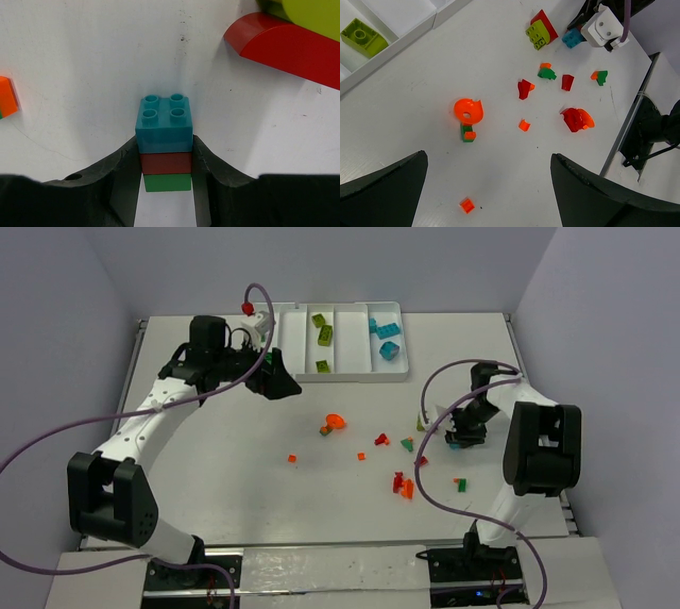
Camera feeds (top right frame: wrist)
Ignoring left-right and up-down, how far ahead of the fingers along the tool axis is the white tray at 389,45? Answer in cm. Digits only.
18.8
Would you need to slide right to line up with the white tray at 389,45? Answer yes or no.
no
